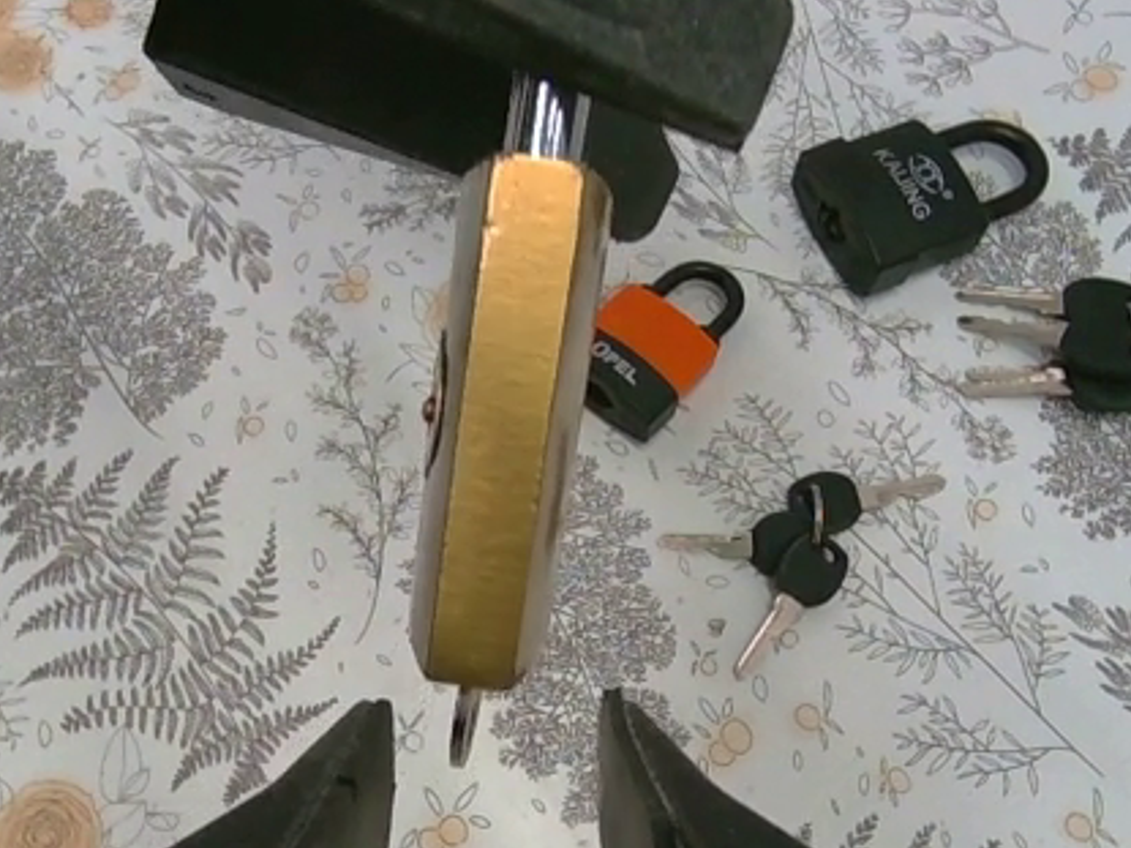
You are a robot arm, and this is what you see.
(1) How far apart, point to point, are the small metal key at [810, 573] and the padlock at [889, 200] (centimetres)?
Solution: Approx. 13.8 centimetres.
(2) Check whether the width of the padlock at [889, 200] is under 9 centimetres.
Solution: Yes.
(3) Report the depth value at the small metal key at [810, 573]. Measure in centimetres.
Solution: Approx. 34.9 centimetres.
